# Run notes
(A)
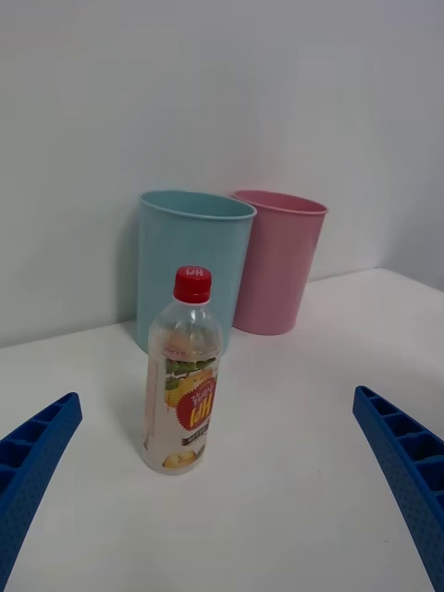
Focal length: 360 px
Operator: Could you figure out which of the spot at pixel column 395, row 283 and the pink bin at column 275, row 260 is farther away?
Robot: The spot at pixel column 395, row 283
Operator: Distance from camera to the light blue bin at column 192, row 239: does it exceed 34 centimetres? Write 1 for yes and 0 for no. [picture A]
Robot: 1
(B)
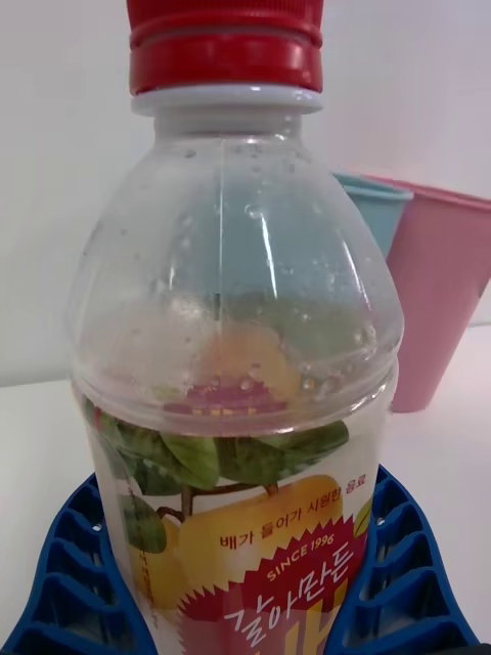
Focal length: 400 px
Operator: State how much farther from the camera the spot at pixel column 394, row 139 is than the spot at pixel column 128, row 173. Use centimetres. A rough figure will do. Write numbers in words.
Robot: Eleven centimetres
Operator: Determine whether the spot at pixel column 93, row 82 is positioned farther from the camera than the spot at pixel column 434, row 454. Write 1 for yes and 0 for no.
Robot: 0
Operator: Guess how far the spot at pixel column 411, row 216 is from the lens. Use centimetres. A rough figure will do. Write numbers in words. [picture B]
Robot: Thirty-four centimetres
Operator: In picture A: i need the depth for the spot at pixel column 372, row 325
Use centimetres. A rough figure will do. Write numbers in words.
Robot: Seventy-three centimetres
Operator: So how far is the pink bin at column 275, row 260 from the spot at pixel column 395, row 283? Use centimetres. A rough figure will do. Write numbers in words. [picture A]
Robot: Fifty-six centimetres
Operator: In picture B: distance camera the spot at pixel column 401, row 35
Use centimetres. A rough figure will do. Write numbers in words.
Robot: Thirty-nine centimetres
